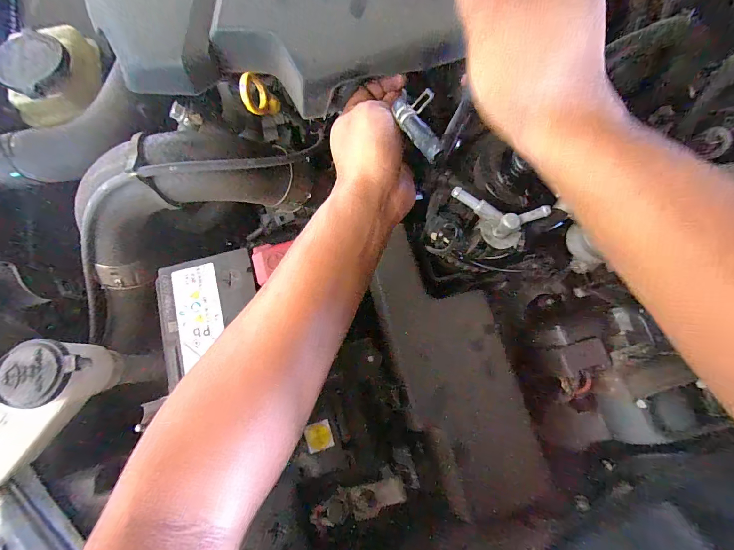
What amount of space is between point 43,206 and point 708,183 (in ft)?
1.720

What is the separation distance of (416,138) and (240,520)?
0.276 metres

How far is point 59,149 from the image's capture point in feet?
1.082

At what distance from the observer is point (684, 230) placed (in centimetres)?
14.8

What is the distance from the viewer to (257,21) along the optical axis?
27.3 centimetres

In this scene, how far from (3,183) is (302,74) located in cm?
31.3

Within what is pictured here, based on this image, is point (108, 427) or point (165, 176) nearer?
point (165, 176)

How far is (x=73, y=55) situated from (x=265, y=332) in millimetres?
374

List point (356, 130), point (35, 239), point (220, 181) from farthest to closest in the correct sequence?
point (35, 239)
point (220, 181)
point (356, 130)

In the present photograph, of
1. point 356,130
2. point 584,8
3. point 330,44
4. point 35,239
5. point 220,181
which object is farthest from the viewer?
point 35,239

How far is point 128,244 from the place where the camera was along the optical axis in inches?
13.53

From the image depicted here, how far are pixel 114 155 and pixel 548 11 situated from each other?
324 millimetres

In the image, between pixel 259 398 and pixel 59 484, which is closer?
pixel 259 398

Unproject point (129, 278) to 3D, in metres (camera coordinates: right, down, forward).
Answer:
(-0.265, 0.004, 0.366)

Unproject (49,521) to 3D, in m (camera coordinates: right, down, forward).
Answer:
(-0.264, 0.205, 0.272)

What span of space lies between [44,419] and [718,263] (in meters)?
0.460

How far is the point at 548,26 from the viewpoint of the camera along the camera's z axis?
15.3cm

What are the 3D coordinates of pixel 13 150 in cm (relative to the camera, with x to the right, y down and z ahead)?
(-33.1, -11.7, 30.7)

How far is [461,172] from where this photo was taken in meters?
0.294

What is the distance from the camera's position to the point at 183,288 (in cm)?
30.7

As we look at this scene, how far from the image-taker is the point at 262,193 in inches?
13.16

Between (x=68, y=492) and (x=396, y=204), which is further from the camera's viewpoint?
(x=68, y=492)

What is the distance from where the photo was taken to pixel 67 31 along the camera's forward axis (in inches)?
13.78
